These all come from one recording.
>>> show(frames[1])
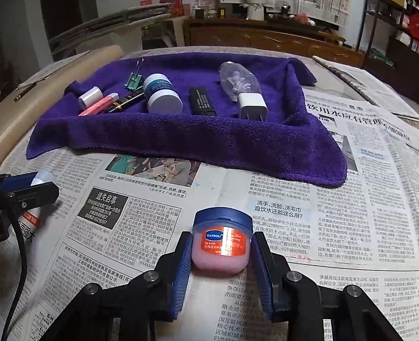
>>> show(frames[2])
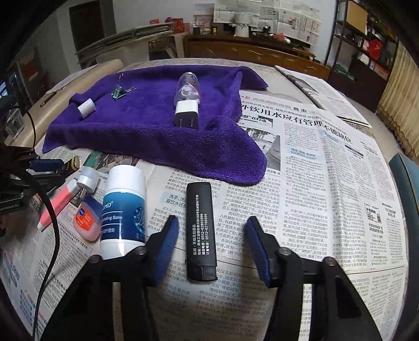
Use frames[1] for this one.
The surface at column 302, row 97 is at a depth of eighteen centimetres.
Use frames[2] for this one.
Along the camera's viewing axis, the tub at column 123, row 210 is ten centimetres out.
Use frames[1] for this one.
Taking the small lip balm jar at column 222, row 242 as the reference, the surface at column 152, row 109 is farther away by nine centimetres.
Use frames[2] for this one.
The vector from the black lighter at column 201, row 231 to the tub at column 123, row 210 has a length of six centimetres.
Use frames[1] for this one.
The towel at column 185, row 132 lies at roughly sixteen centimetres from the camera.
